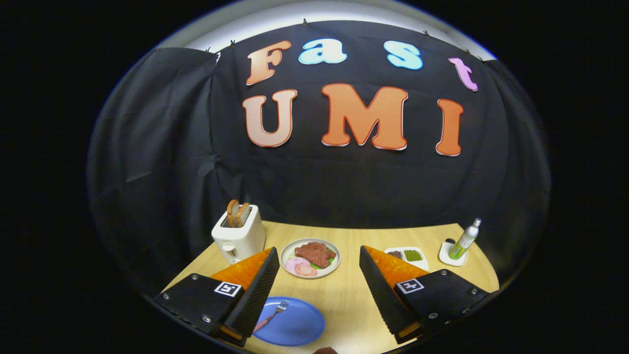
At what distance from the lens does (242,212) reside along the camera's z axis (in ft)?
1.52

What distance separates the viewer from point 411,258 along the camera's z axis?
16.66 inches

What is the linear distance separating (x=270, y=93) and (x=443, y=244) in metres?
1.07

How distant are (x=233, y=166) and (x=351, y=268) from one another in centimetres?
83.2

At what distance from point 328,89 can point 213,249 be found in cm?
88.2

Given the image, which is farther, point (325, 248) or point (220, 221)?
point (325, 248)

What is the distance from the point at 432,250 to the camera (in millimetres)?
451

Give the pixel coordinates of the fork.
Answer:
(278,309)

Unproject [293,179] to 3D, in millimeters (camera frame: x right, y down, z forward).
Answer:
(-122, -21, 765)

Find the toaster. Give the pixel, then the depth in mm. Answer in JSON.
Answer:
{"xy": [239, 233], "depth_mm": 390}

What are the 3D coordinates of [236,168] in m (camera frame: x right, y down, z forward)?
(-0.473, -0.097, 0.843)

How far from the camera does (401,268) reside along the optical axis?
90mm

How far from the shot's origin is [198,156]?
723 mm

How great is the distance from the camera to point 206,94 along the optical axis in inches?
25.82

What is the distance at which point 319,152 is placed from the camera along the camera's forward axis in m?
0.69

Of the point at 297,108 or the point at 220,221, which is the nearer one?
the point at 220,221

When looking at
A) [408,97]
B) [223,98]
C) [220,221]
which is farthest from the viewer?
[223,98]

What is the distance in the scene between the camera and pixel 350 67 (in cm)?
51.2

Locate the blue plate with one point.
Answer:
(295, 327)

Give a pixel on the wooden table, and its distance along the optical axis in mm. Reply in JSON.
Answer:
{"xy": [344, 295], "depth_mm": 331}

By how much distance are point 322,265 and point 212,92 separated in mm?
1177
